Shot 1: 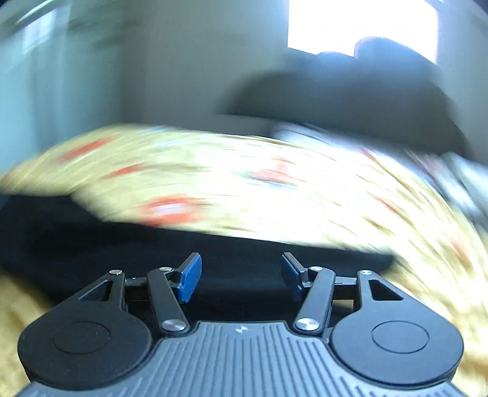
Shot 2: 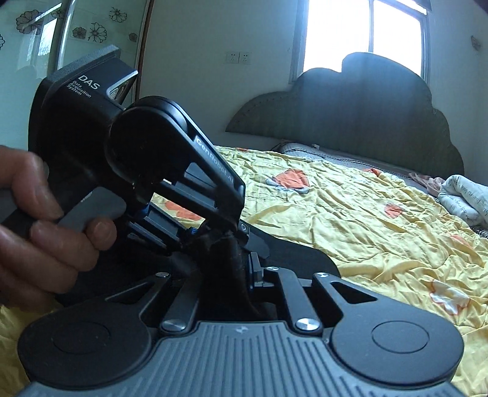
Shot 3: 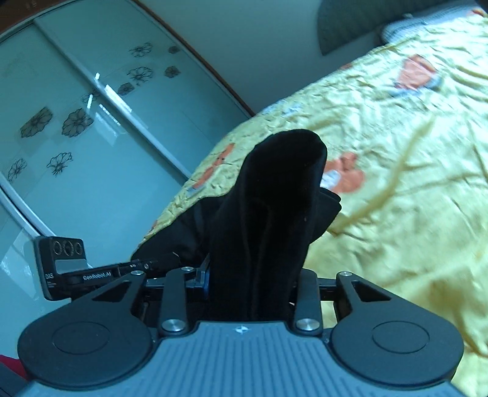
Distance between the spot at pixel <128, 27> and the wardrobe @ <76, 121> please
834 mm
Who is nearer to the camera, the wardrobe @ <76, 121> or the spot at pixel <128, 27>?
the wardrobe @ <76, 121>
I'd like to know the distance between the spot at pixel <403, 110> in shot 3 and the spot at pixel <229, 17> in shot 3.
1451 mm
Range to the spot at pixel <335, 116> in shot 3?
362 mm
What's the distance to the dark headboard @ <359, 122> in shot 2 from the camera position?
1334 mm
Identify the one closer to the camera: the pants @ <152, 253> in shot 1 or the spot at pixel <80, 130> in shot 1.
the pants @ <152, 253> in shot 1
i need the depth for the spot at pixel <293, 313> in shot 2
61 mm
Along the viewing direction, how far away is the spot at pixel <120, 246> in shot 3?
957 mm
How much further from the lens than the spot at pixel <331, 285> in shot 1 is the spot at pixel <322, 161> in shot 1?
558 mm
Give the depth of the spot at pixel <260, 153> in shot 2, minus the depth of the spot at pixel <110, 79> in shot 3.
-186 mm
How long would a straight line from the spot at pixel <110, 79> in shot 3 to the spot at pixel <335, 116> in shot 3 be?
1233 mm
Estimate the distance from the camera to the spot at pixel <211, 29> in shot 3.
1243 mm
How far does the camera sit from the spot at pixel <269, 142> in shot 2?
1497 mm
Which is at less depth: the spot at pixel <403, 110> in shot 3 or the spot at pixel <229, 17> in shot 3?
the spot at pixel <403, 110> in shot 3
